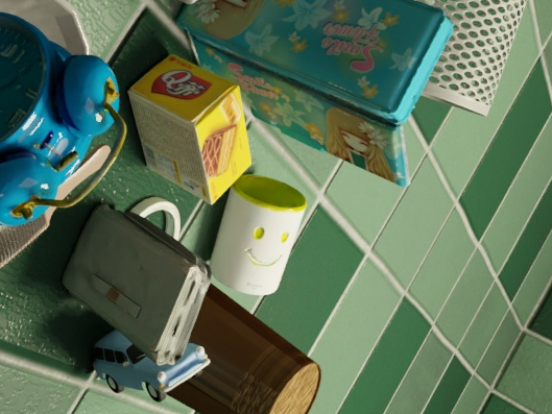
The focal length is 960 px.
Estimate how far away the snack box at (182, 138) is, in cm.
85.5
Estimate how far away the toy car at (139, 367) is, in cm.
90.8
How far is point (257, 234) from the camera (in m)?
0.992
